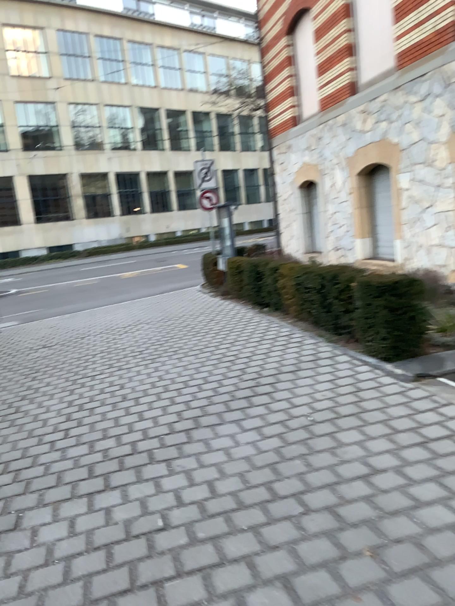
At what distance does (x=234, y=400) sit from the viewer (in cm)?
424

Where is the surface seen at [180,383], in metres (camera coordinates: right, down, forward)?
(-0.44, 0.83, 4.82)

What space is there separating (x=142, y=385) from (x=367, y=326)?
2218 mm

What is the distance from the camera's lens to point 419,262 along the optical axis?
4.92m

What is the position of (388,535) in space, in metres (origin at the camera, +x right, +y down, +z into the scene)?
(0.72, 1.06, 2.24)

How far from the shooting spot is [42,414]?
446 centimetres

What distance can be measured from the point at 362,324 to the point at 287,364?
0.84 m

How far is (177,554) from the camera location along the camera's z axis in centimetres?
231

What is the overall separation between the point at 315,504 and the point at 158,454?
124 cm

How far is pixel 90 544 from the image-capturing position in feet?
8.18

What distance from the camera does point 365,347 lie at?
16.0 feet

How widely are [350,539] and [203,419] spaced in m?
1.84

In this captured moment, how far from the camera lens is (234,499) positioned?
2.72 meters

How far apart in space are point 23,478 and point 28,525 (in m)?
0.62

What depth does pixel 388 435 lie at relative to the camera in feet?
10.6

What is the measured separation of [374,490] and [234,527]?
2.48 feet

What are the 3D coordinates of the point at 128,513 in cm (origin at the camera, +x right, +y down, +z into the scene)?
(-53, 118, 273)

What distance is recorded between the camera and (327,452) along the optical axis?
3.12m
